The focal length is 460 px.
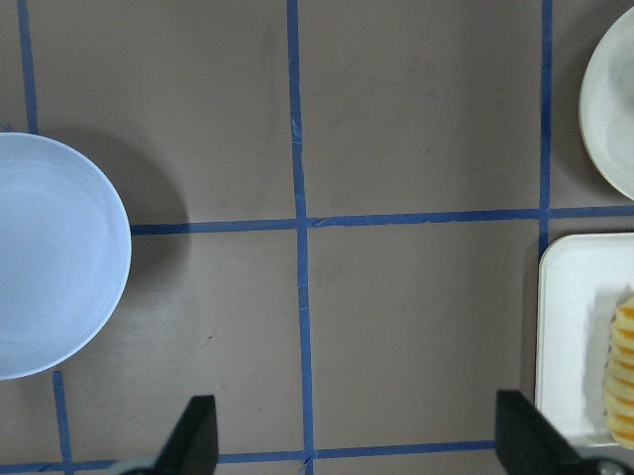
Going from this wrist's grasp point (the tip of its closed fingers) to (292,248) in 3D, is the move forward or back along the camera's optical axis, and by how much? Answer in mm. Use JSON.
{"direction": "forward", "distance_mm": 289}

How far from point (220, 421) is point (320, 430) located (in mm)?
102

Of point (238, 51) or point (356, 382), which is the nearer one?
point (238, 51)

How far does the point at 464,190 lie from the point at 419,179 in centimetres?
4.5

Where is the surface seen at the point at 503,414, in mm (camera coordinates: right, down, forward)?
(56, 53, 139)

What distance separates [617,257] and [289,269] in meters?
0.33

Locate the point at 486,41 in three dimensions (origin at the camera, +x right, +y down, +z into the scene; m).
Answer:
(0.157, -0.184, 0.431)

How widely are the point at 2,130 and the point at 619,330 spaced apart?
2.028 ft

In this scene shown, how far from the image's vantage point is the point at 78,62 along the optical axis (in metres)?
0.42

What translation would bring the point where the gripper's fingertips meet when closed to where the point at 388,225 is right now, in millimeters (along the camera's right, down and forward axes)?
(56, -70, 289)

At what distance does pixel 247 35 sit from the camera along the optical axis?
423 millimetres

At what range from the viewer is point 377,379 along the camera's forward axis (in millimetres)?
468

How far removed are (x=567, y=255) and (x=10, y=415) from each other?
22.84 inches

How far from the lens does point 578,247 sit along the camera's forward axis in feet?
1.49

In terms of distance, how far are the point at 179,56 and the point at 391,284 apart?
294mm

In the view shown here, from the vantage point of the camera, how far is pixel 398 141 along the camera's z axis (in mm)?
439

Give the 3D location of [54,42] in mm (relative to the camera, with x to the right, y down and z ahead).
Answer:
(-241, -179, 419)

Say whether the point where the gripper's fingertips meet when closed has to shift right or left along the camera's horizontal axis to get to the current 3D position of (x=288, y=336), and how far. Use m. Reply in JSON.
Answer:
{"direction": "left", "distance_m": 0.042}

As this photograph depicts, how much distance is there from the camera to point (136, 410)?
0.46m

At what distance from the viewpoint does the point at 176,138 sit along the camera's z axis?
0.43 metres

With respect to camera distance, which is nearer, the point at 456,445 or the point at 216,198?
the point at 216,198

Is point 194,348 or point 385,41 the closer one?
point 385,41

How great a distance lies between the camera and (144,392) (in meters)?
0.46

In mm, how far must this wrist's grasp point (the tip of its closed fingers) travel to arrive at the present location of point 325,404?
329

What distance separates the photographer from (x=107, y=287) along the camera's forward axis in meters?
0.44
